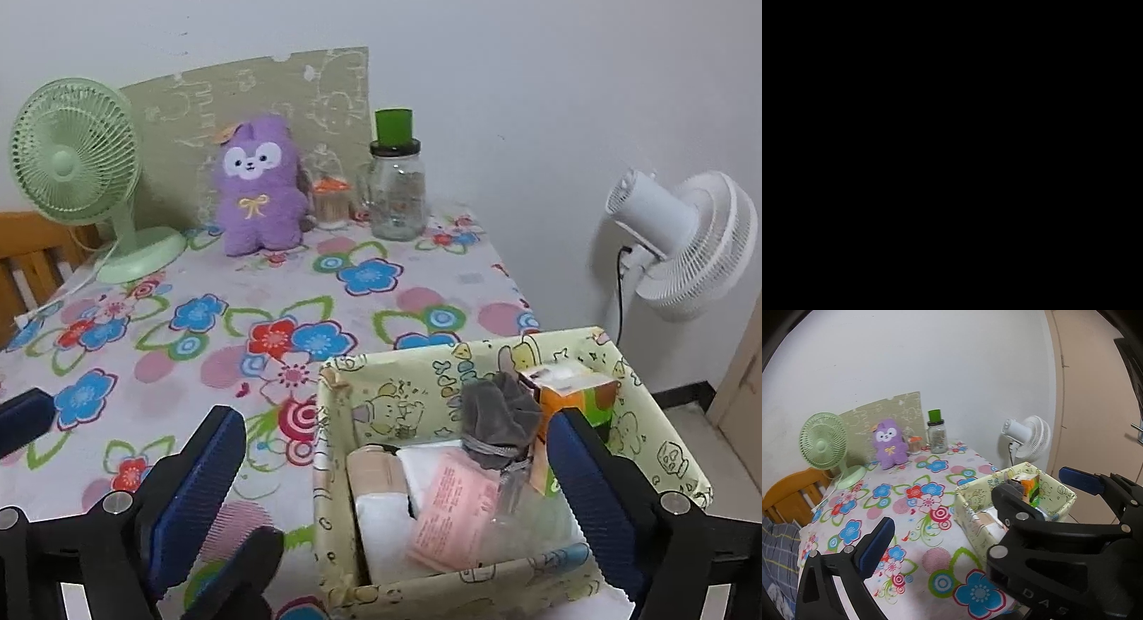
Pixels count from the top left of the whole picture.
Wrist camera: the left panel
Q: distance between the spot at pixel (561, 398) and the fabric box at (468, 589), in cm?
roughly 12.4 cm
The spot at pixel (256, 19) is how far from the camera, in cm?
roughly 55.6 cm
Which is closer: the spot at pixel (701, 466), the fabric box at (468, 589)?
the fabric box at (468, 589)
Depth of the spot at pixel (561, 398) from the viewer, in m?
roughly 0.230 m
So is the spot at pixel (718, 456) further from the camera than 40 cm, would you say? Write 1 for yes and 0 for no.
1
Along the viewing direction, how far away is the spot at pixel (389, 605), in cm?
roughly 14.3 cm
